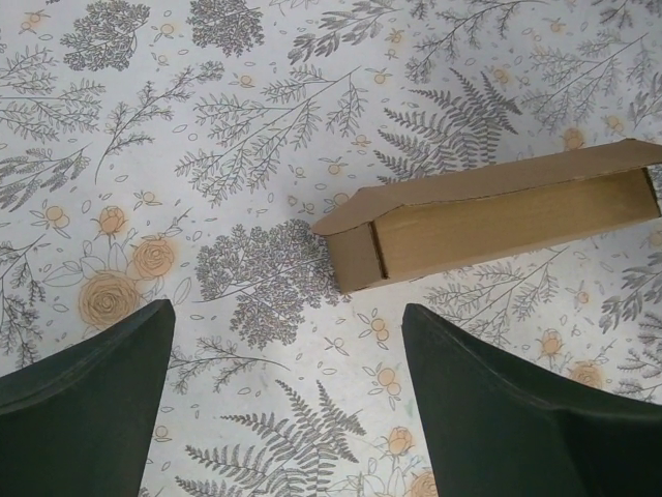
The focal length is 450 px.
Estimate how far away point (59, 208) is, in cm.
30.5
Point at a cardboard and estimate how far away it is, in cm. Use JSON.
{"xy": [415, 228], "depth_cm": 23.8}
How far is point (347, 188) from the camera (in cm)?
33.6
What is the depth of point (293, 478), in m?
0.294
